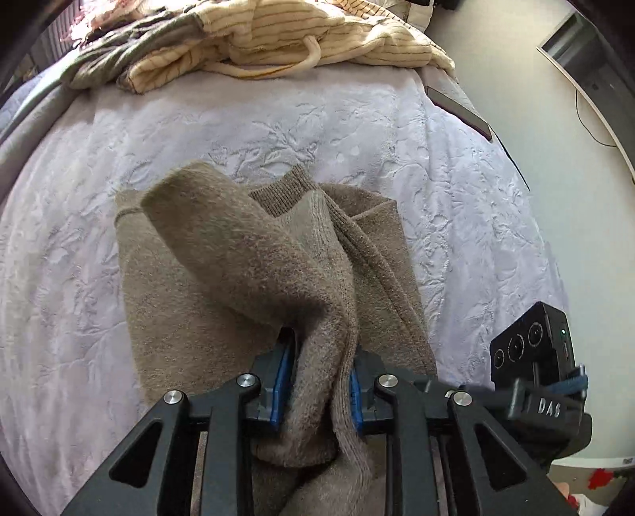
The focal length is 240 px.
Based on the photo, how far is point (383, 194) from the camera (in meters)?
0.230

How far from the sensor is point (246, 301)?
0.117m

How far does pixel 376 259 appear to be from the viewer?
16.1 cm

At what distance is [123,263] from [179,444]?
16.7 cm

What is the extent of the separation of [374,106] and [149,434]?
0.375 metres

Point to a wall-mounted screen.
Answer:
(587, 59)

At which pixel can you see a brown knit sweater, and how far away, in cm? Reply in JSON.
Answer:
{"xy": [206, 278], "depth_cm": 11.6}

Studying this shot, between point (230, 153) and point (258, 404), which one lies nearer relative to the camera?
point (258, 404)

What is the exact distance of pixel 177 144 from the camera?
20.7 centimetres

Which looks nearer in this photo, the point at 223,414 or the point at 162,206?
the point at 223,414

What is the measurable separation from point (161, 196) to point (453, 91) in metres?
0.551

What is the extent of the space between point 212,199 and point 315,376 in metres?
0.087

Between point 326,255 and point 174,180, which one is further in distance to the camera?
point 326,255

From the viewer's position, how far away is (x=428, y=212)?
23.2 centimetres

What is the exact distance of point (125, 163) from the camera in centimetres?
19.3

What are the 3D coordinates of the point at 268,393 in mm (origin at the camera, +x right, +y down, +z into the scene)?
(-17, 43, 76)

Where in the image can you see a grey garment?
(120, 59)

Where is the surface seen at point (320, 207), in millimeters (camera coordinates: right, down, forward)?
(3, -39, 157)

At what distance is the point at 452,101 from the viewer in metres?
0.333

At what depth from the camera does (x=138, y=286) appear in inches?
5.68

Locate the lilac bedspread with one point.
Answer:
(99, 159)
